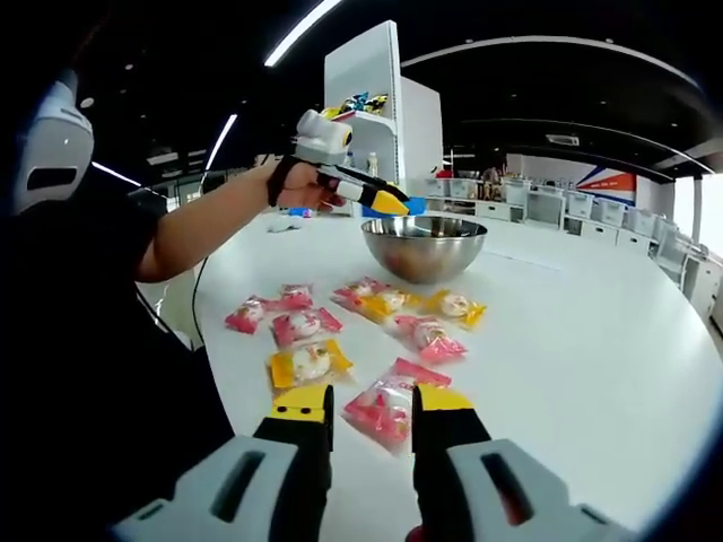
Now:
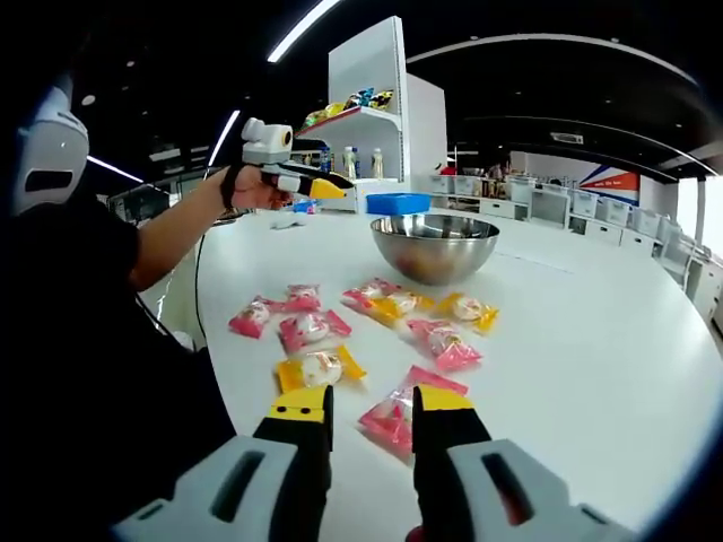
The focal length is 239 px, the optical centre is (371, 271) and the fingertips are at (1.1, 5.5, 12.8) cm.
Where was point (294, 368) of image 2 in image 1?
[285, 360]
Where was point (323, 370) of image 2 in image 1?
[312, 362]
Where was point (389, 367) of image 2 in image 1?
[375, 359]
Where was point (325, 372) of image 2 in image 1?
[314, 363]
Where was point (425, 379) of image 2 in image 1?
[410, 371]
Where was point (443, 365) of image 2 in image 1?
[428, 357]
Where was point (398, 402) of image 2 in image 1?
[381, 391]
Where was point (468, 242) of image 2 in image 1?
[455, 241]
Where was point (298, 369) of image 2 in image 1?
[289, 361]
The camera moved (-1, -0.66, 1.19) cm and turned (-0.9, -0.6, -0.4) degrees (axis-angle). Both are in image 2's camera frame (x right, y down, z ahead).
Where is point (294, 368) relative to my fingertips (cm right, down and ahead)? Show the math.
In image 1: (285, 360)
Lens distortion: too large to triangulate
Estimated depth ≈ 18.3 cm
Right of the camera ≈ -6.6 cm
Down from the camera ≈ 8.2 cm
Offset = (right, down, depth) - fingertips = (-6.6, 8.2, 18.3) - (1.1, 5.5, 12.8) = (-7.7, 2.7, 5.5) cm
Is that point where the fingertips would close? no
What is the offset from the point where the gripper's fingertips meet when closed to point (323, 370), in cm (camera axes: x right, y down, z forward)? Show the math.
In image 1: (312, 362)
Lens distortion: too large to triangulate
Estimated depth ≈ 17.9 cm
Right of the camera ≈ -3.9 cm
Down from the camera ≈ 8.0 cm
Offset = (right, down, depth) - fingertips = (-3.9, 8.0, 17.9) - (1.1, 5.5, 12.8) = (-5.0, 2.5, 5.1) cm
Is that point where the fingertips would close? no
